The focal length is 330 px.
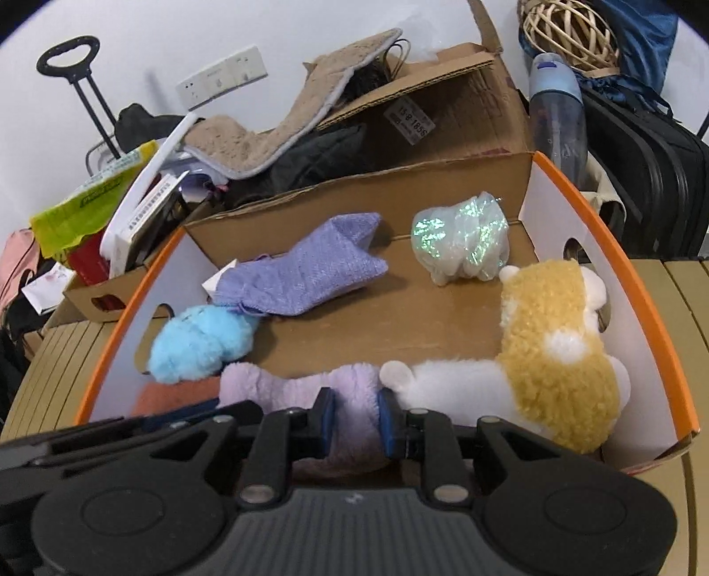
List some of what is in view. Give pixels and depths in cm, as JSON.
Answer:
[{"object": "blue fluffy toy", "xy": [200, 346], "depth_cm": 20.4}, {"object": "orange-edged box", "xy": [621, 248], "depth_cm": 12.2}, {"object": "purple knitted cloth", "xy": [306, 270], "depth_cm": 22.5}, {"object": "yellow-white plush toy", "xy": [554, 350], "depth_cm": 11.8}]

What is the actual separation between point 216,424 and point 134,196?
341 mm

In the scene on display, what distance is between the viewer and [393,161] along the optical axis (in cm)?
36.6

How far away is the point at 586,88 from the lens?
0.274 meters

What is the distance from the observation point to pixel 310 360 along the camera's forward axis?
0.728 feet

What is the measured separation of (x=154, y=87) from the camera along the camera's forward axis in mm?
592

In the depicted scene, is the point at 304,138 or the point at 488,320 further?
the point at 304,138

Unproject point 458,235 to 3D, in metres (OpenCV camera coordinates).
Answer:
(0.063, -0.053, 0.192)

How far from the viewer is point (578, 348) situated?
4.50 inches

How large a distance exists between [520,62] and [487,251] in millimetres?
641

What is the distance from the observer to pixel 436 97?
0.304 metres

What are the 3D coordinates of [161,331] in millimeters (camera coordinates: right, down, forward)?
(-148, 8, 221)

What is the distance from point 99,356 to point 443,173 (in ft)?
1.398

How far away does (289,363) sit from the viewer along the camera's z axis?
0.738ft

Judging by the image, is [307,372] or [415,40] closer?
[307,372]

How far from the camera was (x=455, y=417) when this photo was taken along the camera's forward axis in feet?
0.410

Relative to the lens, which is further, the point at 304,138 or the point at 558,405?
the point at 304,138

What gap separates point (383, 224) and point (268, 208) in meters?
0.099
